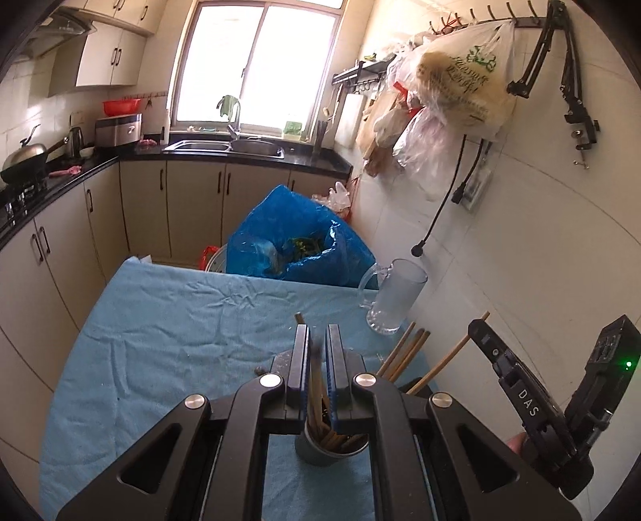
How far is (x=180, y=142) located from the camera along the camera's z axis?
1.355 metres

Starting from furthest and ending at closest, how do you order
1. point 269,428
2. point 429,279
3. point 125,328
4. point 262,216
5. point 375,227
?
point 375,227, point 262,216, point 429,279, point 125,328, point 269,428

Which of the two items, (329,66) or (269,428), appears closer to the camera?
(269,428)

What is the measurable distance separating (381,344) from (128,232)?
170.1 cm

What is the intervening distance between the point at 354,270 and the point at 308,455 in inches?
21.64

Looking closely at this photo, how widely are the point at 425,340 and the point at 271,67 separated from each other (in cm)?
200.3

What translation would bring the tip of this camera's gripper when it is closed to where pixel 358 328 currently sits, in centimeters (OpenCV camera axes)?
(8.6, 9.2, 37.8)

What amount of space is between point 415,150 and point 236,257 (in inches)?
22.87

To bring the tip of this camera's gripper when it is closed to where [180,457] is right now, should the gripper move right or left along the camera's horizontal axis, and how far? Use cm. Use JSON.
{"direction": "left", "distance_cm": 3.5}

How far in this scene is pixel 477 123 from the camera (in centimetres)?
36.8

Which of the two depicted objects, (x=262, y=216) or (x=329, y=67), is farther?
(x=329, y=67)

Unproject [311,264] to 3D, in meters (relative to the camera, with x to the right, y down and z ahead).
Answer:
(-0.017, -0.009, 0.623)

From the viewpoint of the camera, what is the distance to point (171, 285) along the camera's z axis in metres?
0.462

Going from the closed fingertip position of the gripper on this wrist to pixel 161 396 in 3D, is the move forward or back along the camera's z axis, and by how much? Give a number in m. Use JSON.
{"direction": "forward", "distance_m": 0.147}

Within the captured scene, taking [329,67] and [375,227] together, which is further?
[329,67]

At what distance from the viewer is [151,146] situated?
47.50 inches

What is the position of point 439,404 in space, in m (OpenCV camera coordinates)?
(0.038, 0.042, 0.061)

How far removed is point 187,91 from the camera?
1354 mm

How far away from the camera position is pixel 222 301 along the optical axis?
18.55 inches

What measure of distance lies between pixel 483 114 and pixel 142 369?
0.780 m

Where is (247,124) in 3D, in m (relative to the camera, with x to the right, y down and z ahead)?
(-0.546, -1.112, 1.618)

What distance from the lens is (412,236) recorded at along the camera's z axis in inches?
29.61

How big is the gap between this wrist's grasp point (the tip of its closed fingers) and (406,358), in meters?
0.162

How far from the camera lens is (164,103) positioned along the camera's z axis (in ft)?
4.164

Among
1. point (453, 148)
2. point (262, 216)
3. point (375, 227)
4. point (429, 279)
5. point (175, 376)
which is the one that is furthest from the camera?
point (375, 227)

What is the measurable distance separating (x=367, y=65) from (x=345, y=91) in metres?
0.513

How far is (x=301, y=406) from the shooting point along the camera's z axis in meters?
0.072
